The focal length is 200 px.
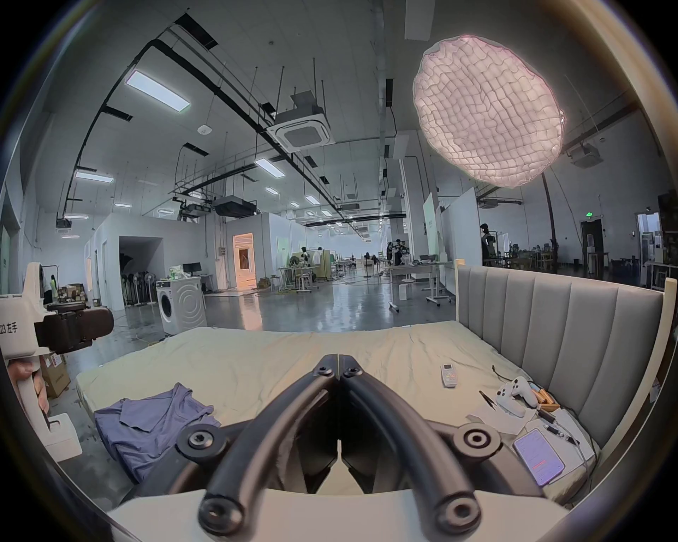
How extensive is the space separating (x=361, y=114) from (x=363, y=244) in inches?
177.60

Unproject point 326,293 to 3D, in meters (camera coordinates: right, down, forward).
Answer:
(-0.366, 0.607, 5.538)

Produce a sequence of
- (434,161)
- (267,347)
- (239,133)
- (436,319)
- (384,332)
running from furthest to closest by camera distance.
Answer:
(434,161), (239,133), (436,319), (384,332), (267,347)

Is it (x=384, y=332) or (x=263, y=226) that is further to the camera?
(x=263, y=226)

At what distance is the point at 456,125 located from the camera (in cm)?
77.3

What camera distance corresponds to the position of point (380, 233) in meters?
7.279

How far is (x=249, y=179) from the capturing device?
22.815 feet

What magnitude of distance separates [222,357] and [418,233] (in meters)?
5.911

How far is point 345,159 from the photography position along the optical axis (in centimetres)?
714.1

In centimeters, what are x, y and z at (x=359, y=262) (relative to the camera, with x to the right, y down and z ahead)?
(76.0, -34.4, 745.8)

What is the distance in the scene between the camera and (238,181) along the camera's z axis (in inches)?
267.24

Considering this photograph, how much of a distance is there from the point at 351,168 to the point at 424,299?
6020 millimetres

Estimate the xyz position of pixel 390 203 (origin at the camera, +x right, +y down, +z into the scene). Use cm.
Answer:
(199.3, -262.8, 733.5)

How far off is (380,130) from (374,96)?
1.024 meters

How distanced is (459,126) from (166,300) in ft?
12.044

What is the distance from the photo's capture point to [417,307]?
3.242 m

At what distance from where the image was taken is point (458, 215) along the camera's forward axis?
115.85 inches

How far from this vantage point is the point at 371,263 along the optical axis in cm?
710.1

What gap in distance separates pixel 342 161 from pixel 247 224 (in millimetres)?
4540

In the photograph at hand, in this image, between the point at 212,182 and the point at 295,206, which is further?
the point at 295,206

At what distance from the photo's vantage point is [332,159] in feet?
23.364

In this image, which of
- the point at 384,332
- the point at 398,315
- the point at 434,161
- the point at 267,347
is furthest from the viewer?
the point at 434,161

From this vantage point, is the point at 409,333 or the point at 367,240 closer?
the point at 409,333
